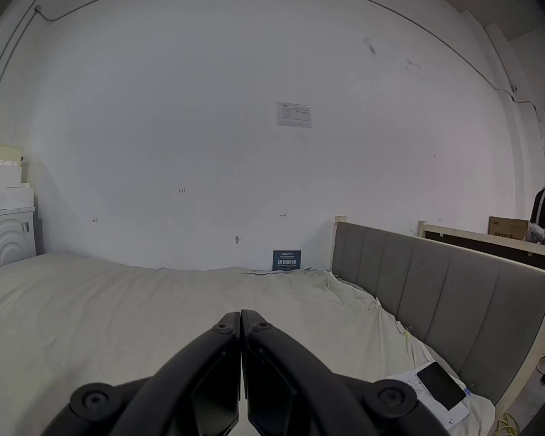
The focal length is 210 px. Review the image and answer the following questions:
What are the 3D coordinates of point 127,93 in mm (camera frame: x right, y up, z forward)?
(-949, 871, 1025)

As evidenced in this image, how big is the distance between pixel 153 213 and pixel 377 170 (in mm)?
1520

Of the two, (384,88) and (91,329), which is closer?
(91,329)

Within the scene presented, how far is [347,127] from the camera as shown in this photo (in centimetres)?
130.2

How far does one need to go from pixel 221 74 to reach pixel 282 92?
0.42m

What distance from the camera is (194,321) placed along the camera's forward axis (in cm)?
59.7

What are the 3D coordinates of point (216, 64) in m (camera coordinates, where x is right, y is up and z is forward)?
(-0.337, 1.024, 1.118)

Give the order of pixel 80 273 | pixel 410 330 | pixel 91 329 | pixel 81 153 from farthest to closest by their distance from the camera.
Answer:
1. pixel 81 153
2. pixel 80 273
3. pixel 410 330
4. pixel 91 329

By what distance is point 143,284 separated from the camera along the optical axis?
809 mm

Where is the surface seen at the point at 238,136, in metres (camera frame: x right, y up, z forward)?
(-0.193, 0.495, 1.188)

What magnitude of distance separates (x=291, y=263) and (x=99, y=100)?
1779mm

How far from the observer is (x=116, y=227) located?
1087 mm

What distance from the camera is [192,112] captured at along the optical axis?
1125 mm

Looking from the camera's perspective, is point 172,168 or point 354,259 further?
point 172,168

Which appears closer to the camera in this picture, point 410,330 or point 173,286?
point 410,330

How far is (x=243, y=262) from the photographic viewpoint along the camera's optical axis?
48.96 inches

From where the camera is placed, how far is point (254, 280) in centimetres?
103.2

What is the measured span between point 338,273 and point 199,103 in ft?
4.27

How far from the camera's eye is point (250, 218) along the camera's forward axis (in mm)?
1235

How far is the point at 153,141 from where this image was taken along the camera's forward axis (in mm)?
1096

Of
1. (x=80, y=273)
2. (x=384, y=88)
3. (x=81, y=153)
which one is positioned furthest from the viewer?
(x=384, y=88)

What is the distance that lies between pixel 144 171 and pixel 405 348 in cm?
149.8

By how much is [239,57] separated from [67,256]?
180.6cm
